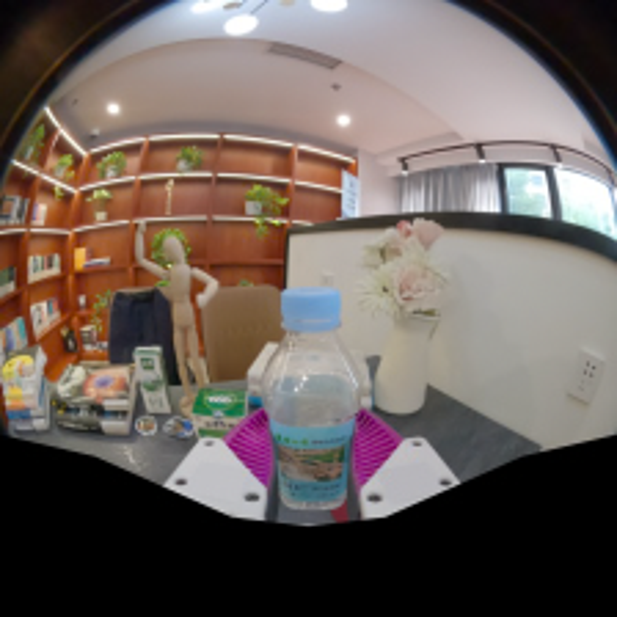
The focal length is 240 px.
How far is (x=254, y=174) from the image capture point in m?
1.994

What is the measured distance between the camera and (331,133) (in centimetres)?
205.0

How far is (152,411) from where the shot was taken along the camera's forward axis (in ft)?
1.155

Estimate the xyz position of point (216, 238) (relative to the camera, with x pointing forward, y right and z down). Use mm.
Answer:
(2150, -912, -670)

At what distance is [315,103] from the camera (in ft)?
4.928

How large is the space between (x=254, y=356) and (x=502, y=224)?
102.7 centimetres

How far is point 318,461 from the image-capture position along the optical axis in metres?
0.101

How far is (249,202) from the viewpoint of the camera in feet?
6.590

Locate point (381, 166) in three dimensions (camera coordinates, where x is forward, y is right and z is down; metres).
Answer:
(2.516, 0.883, -1.739)

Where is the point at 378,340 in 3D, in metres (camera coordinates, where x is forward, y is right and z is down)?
(0.716, 0.211, 0.101)

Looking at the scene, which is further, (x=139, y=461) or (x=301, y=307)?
(x=139, y=461)

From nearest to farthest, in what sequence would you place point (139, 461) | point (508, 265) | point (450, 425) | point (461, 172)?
1. point (139, 461)
2. point (508, 265)
3. point (450, 425)
4. point (461, 172)

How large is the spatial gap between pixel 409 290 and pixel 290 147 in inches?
95.97

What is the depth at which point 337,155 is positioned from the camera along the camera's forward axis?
2292mm

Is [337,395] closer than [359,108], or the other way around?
[337,395]

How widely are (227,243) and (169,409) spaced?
2089 mm

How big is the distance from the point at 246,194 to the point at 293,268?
1408mm

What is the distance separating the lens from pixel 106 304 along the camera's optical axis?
1.718 m

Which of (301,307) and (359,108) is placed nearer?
(301,307)

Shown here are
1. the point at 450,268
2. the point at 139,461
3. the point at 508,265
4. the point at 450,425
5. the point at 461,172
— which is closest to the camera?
the point at 139,461

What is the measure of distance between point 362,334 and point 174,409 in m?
0.606

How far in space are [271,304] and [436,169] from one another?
8.150 feet

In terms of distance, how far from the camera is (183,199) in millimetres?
1902
